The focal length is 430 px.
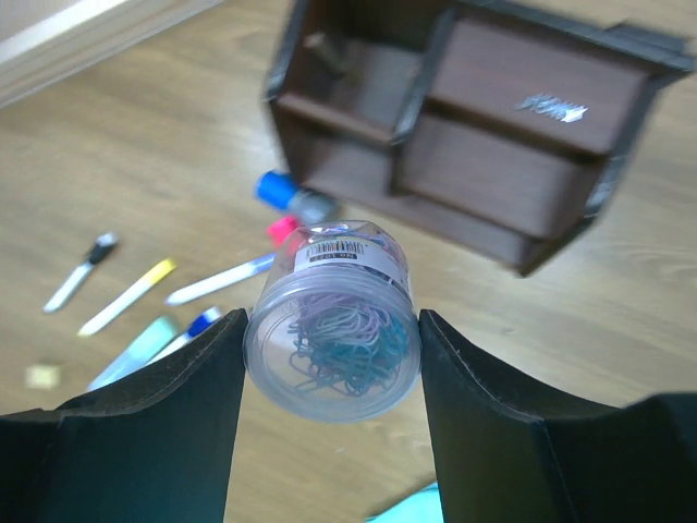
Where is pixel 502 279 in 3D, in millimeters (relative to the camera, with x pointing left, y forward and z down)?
(-123, 347, 13)

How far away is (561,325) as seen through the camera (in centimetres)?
34.1

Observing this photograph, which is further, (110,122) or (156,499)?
(110,122)

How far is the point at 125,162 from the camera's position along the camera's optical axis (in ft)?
1.330

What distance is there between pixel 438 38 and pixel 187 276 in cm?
30.3

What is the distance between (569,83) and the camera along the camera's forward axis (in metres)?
0.206

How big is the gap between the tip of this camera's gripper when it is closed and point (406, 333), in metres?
0.027

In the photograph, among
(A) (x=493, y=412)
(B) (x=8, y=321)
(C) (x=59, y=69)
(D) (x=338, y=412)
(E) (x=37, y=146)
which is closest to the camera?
(A) (x=493, y=412)

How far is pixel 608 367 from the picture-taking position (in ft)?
1.107

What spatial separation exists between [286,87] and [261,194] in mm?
129

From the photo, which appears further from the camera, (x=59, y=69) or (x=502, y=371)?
(x=59, y=69)

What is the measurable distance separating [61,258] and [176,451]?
1.426 feet

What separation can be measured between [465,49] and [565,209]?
0.102 metres

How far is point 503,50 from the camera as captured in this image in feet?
0.690

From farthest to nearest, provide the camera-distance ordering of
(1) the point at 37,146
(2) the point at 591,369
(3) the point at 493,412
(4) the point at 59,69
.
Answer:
(1) the point at 37,146
(4) the point at 59,69
(2) the point at 591,369
(3) the point at 493,412

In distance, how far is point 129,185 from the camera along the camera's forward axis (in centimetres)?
40.7

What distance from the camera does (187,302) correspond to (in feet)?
1.334

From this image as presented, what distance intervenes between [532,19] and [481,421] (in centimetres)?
19.4

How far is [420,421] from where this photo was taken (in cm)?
37.3

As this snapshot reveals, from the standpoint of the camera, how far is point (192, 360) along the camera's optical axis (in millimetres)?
100

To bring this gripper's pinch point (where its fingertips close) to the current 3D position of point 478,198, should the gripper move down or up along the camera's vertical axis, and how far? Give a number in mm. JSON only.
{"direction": "up", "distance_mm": 59}

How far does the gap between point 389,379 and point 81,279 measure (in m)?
0.397

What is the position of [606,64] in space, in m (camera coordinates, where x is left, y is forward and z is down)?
(-0.121, 0.201, -0.095)

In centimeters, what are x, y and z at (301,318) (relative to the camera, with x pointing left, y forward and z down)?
(1.6, 13.7, 1.8)

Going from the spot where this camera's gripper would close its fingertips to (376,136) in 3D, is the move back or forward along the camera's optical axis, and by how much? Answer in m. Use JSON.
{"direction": "forward", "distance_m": 0.081}

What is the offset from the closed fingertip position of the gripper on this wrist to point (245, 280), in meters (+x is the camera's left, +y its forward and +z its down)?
(0.091, 0.243, -0.004)

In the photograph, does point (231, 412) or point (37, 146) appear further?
point (37, 146)
